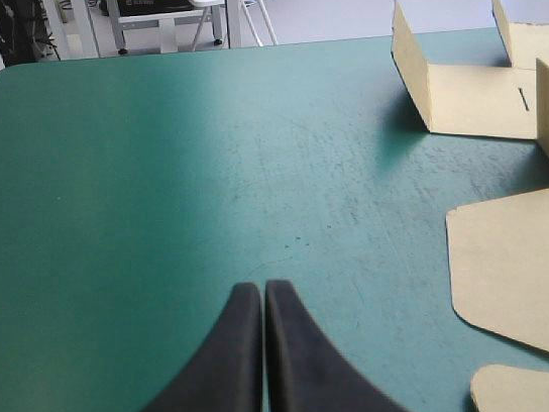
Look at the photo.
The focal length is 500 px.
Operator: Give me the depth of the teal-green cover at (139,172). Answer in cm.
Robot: 49.4 cm.
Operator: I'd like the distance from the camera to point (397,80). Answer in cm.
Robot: 63.5 cm.
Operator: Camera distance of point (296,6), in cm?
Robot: 301.8 cm.
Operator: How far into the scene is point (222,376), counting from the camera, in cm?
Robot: 7.8 cm.
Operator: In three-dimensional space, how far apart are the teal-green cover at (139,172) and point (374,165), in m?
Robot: 0.233 m.
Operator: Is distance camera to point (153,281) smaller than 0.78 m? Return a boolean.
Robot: True
